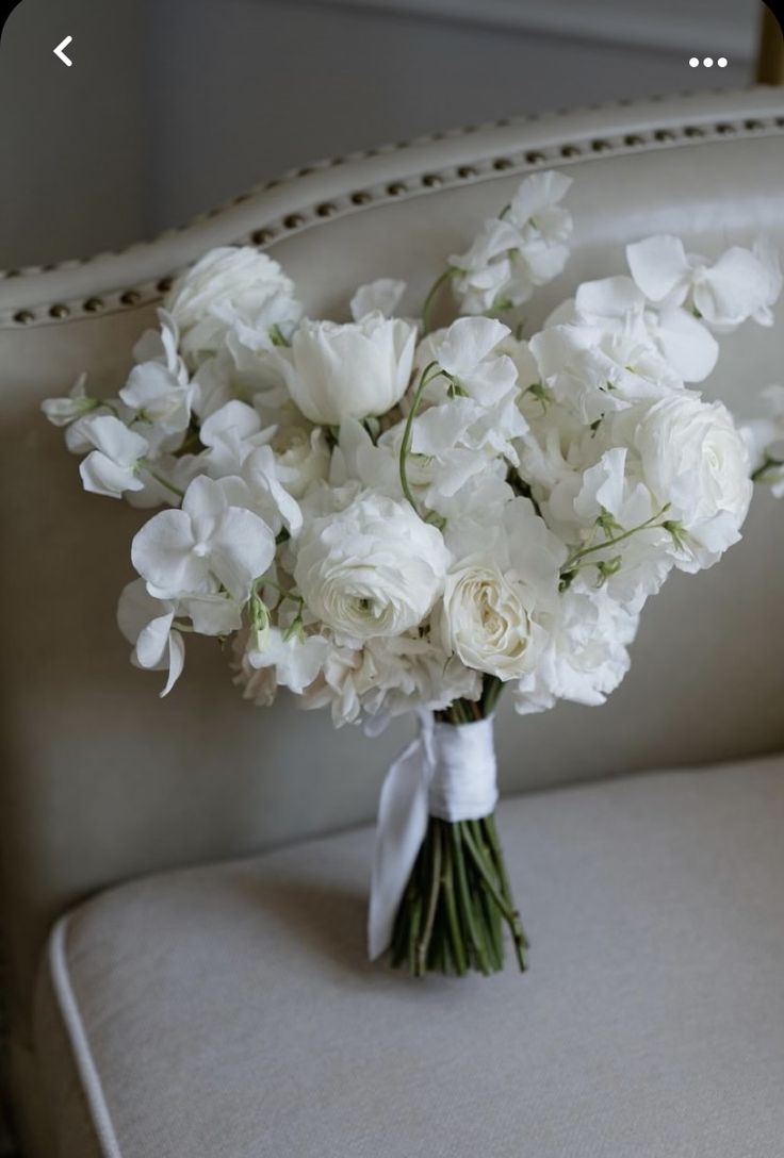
From the image, the width of the ribbon tail is estimated at two centimetres.
Edge to edge, the bundled flower stem seen at x=459, y=889 spans five centimetres.
The bundled flower stem seen at x=459, y=889 appears at a camera distance of eighty-nine centimetres.
End to end, the bundled flower stem seen at x=459, y=889 spans about fifteen centimetres.
Given the ribbon tail and the green stem seen at x=409, y=429, the farther one from the lens is the ribbon tail.
The distance from the camera to the white rose seen at x=693, y=468 is seventy-five centimetres.
